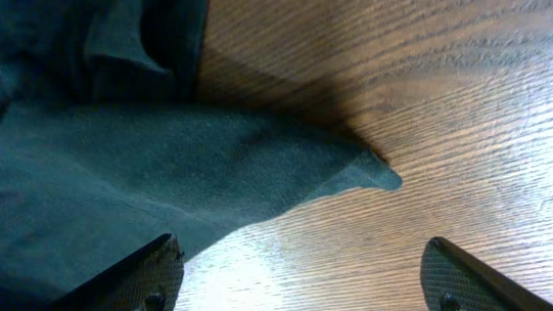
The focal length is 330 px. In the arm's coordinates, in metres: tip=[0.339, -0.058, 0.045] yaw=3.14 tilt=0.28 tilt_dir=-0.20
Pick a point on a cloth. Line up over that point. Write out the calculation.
Cloth: at (117, 166)
Going straight down, the gripper lands at: (329, 183)
Offset right in the image ≈ -0.096 m
Offset up in the image ≈ -0.002 m
Image right, in the arm's axes = (cos(yaw), sin(yaw)) = (cos(3.14), sin(3.14)) = (-1.000, 0.002)
Image up, in the arm's axes = (-sin(yaw), cos(yaw)) = (-0.002, -1.000)
Move = offset right · image right + offset up · image up = -0.096 · (-1.000, 0.002) + (-0.002) · (-0.002, -1.000) = (0.096, 0.002) m
Target = tip + move = (0.339, -0.058) + (0.096, 0.002) = (0.435, -0.056) m
Distance to move = √(0.096² + 0.002²) = 0.096 m
Lined up already (within 0.02 m)? 0.096 ≥ 0.02, so no
